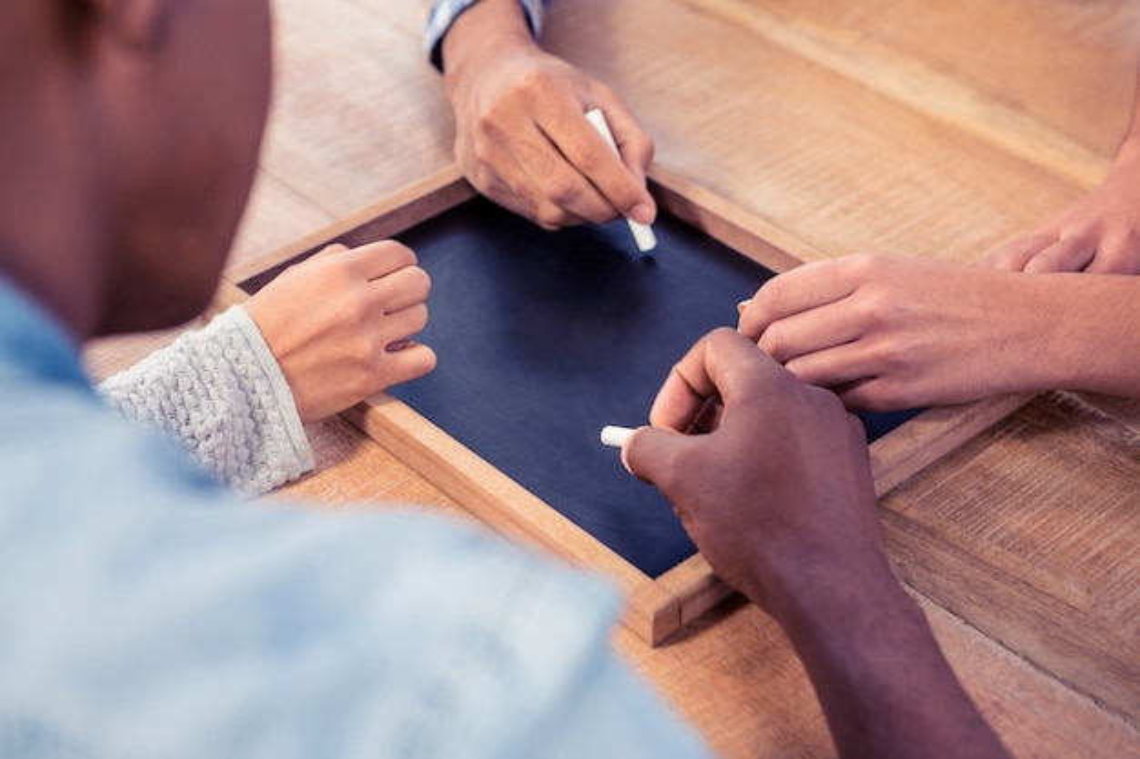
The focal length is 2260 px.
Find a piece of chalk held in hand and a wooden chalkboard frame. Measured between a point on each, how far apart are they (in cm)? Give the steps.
Piece of chalk held in hand: pixel (636, 228), depth ≈ 108.3 cm
Wooden chalkboard frame: pixel (530, 510), depth ≈ 90.8 cm
Gap across the image ≈ 13.4 cm
Depth gap = 108.3 − 90.8 = 17.5 cm
Total distance = √(gap across the image² + depth gap²) = √(13.4² + 17.5²) = 22.0 cm
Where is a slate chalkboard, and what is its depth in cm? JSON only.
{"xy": [570, 355], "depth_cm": 102.2}
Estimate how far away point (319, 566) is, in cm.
61.4
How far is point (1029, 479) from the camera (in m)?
0.948
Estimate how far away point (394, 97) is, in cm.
123.2
